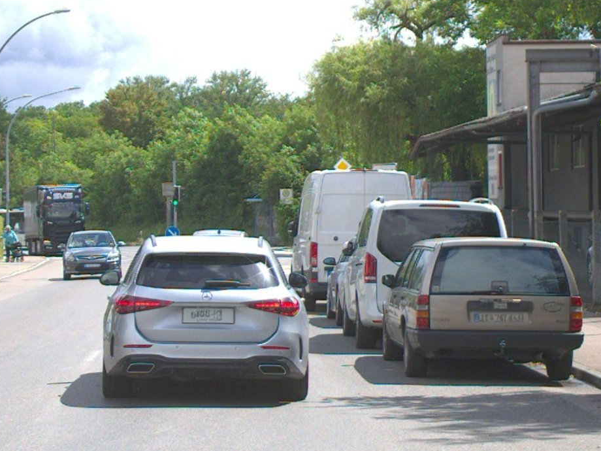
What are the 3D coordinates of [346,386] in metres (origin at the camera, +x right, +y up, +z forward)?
(0.44, -1.54, 21.54)

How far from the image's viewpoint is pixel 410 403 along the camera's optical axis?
19.8 metres

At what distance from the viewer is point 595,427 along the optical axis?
58.3ft

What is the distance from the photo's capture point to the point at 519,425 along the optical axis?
17.7 meters

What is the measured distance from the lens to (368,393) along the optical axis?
2089 centimetres

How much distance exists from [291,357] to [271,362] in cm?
20

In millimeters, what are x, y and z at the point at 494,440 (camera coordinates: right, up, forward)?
(1416, -1560, 16396)

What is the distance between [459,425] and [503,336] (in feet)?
14.6

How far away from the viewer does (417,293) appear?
952 inches

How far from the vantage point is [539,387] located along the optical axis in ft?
71.2

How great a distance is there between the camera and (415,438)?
16.5m

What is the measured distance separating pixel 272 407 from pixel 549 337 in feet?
12.7

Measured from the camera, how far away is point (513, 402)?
2006 centimetres

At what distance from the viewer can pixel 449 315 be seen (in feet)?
72.3

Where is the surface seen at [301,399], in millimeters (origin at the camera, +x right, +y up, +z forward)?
(9, -1484, 19228)
